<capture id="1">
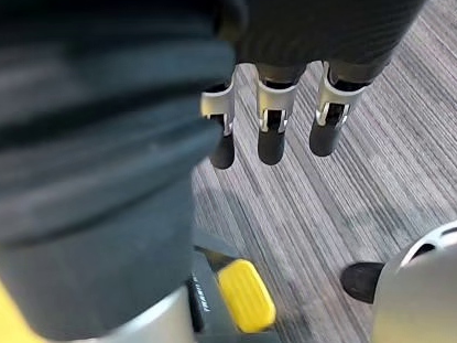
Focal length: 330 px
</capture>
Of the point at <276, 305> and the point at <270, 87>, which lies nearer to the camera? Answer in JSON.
{"answer": "point at <270, 87>"}

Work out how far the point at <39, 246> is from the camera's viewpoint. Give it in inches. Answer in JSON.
{"answer_in": 2.0}

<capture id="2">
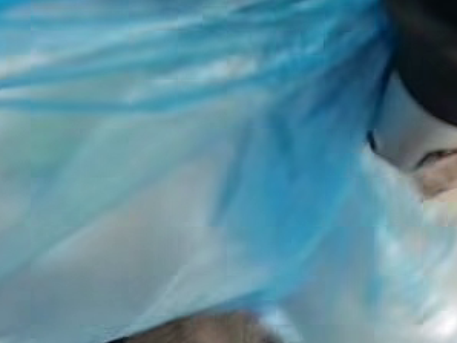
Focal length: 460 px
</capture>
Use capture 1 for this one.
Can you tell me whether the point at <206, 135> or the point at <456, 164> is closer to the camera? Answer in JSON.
{"answer": "point at <206, 135>"}

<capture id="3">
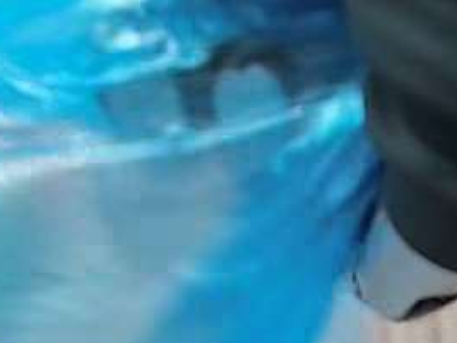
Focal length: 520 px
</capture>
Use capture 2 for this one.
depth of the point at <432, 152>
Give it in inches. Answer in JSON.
{"answer_in": 3.4}

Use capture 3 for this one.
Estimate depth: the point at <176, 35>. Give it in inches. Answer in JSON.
{"answer_in": 3.3}

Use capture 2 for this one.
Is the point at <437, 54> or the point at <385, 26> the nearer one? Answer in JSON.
{"answer": "point at <437, 54>"}

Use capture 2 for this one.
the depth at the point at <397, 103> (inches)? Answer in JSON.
{"answer_in": 3.1}

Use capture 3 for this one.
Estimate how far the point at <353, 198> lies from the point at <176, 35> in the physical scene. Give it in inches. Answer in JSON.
{"answer_in": 1.6}

